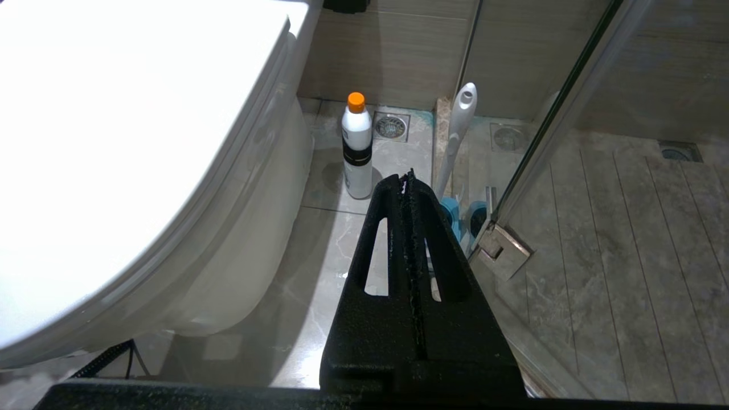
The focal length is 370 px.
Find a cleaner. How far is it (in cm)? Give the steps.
Location: (357, 146)
Edge pixels: (342, 146), (372, 145)
Size in the image = sqrt((372 - 342)^2 + (146 - 145)^2) = 30 px
True size: about 6.2 cm
Depth = focal length * true size / size in the image = 370 * 6.2 / 30 = 76.5 cm
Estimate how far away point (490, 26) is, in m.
0.736
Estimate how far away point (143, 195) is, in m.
0.362
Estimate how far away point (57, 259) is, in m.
0.328
